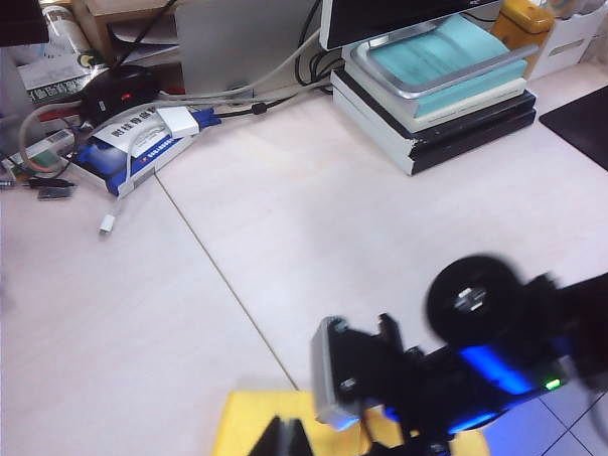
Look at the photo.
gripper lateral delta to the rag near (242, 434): left by 0.073m
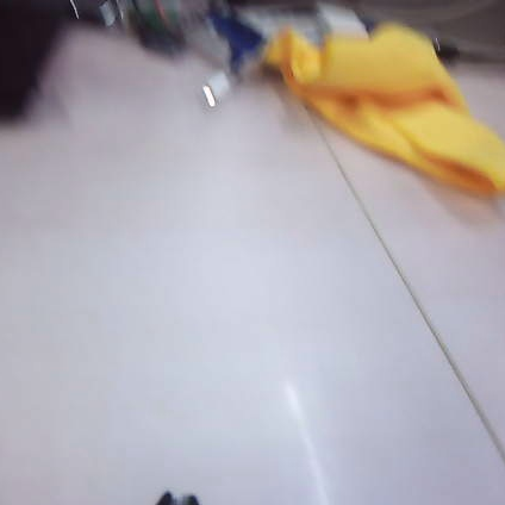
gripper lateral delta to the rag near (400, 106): right by 0.146m
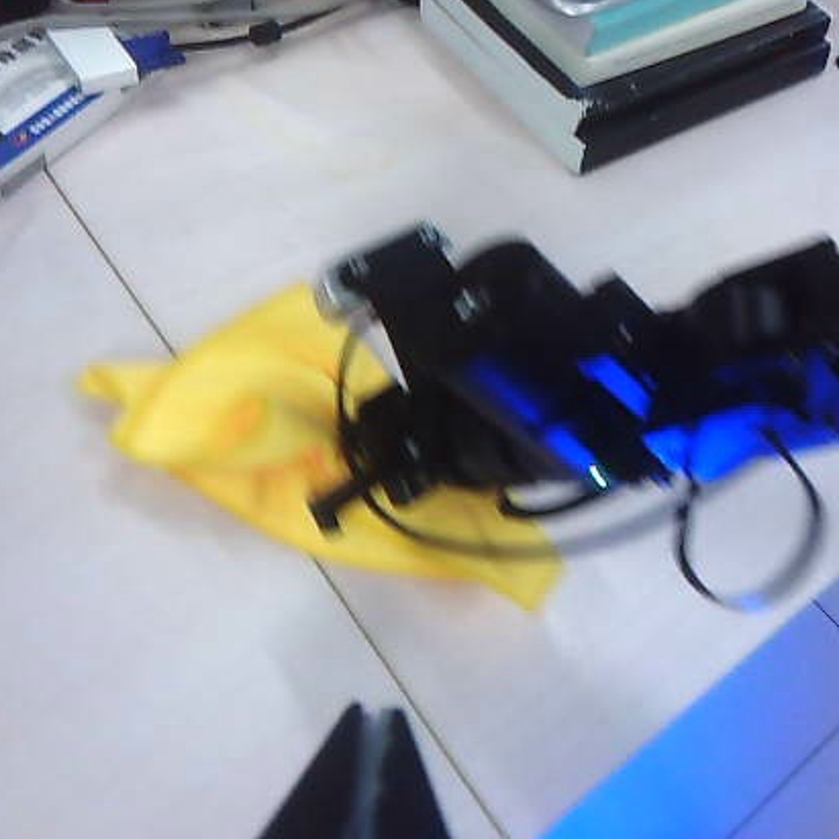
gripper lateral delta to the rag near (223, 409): left by 0.119m
